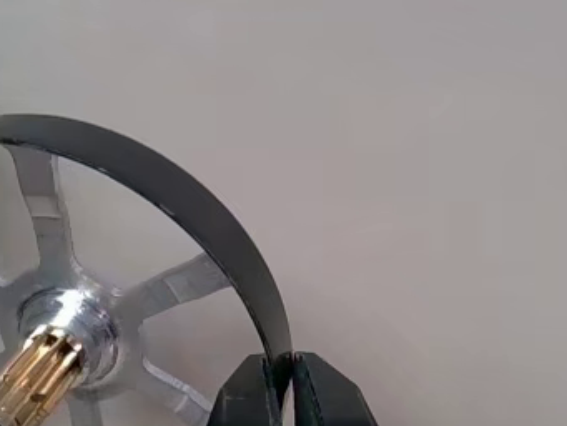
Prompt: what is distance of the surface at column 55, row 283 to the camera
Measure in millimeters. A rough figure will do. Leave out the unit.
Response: 103

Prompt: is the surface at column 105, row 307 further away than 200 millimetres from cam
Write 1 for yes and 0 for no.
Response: 0

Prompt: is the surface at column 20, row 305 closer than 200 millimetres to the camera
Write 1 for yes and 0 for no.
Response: 1

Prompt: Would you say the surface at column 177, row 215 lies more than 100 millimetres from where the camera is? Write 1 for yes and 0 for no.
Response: 0

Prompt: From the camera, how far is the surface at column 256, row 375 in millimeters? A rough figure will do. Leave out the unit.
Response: 88

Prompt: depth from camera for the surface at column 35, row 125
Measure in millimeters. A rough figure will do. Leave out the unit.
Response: 91

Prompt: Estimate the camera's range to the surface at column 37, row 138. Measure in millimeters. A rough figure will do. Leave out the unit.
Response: 87

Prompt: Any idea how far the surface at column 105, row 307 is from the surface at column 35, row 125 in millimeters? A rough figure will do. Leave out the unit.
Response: 31

